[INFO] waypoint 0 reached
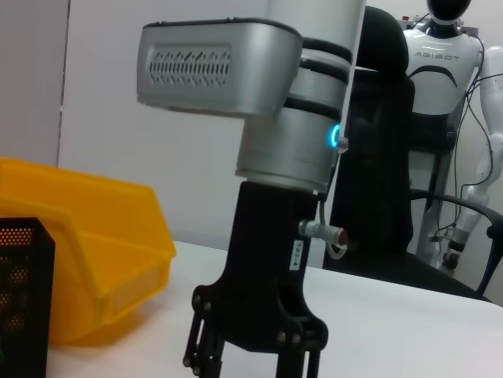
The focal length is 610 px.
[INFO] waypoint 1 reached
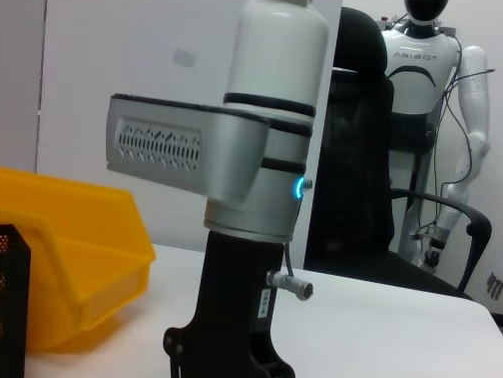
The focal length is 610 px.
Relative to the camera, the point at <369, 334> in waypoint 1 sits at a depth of 25.0 inches.
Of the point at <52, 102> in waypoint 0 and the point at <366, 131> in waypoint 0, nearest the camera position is the point at <52, 102> in waypoint 0.
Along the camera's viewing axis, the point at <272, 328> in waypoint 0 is 13.3 inches out.
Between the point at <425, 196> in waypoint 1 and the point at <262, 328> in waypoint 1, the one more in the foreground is the point at <262, 328> in waypoint 1.
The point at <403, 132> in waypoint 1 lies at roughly 93.6 inches from the camera.
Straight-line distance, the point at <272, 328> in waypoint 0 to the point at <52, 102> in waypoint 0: 24.0 inches.
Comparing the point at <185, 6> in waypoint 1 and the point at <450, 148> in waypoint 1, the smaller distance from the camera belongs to the point at <185, 6> in waypoint 1.
